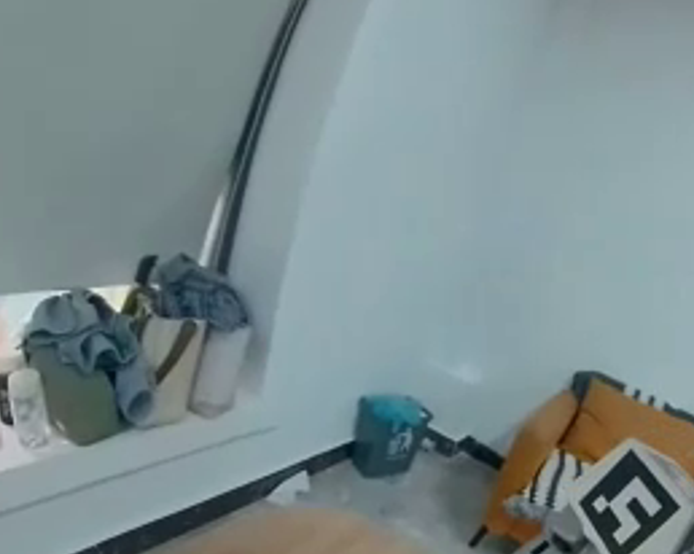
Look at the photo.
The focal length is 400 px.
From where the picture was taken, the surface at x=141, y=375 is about 82.6 cm away.
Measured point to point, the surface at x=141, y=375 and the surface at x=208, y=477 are 44.8 cm apart.
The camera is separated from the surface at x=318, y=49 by 108.9 cm.
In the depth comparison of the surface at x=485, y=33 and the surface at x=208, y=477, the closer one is the surface at x=208, y=477.
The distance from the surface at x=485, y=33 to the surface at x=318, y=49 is 68.8 cm.
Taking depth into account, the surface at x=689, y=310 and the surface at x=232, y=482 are 178.4 cm apart.
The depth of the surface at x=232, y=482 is 116.1 cm.
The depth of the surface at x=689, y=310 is 122.9 cm.
